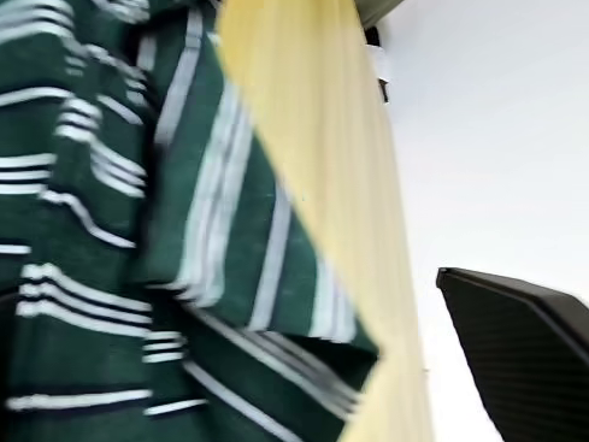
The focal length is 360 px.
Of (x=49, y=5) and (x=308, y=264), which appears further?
(x=308, y=264)

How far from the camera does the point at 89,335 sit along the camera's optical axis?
0.081 meters

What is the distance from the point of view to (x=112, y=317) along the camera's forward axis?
0.089 meters

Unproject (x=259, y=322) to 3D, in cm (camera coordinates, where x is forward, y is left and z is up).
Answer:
(13.1, 1.3, -3.7)

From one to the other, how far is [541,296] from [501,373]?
0.019m

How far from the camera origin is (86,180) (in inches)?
3.63

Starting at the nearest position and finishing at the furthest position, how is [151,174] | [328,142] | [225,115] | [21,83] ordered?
1. [21,83]
2. [151,174]
3. [225,115]
4. [328,142]

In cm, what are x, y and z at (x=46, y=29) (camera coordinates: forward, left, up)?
(10.1, 7.0, 5.4)

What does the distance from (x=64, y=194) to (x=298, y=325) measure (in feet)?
0.287

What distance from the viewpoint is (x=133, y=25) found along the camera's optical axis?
153 millimetres

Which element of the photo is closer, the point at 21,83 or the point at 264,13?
the point at 21,83

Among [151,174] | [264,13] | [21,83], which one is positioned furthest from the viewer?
[264,13]

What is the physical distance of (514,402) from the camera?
68mm

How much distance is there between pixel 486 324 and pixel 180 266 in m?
0.077

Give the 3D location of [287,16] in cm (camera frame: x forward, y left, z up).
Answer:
(37.8, 0.8, 20.3)

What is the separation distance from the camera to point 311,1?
479mm

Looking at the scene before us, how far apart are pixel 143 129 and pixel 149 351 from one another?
77 millimetres

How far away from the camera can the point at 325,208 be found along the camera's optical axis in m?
0.363

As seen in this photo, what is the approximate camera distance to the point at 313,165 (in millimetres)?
358

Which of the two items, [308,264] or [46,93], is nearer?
[46,93]

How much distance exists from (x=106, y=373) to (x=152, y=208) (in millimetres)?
48

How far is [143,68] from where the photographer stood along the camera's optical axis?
0.154 m

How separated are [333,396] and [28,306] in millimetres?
109
